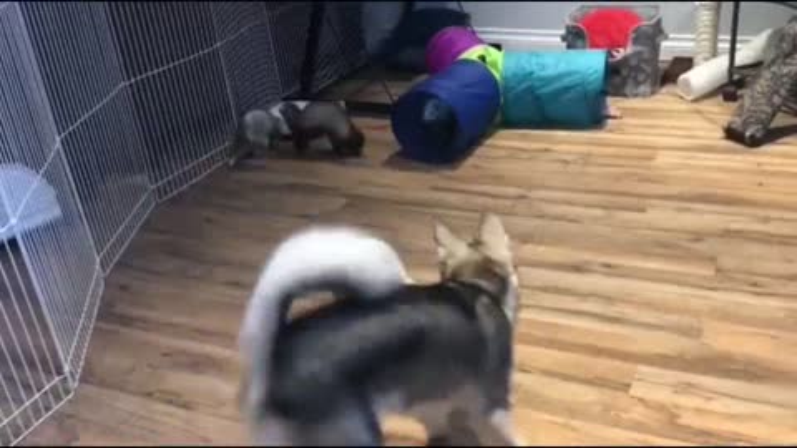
Prompt: Does the teal fabric tunnel at pixel (555, 88) lie farther from the camera than the surface at (550, 34)?
Response: no

Prompt: the camera and the toy tube on floor at pixel (452, 102) less than 19 feet apart?
Response: yes

Prompt: Range to the white plastic tube at pixel (719, 68)? I need it in feet. A rough figure will do. Leave out the unit.
Response: 15

Prompt: Need depth of the surface at (117, 229) from the camera. I need it in feet. A rough figure will do. Leave out the unit.
Response: 12

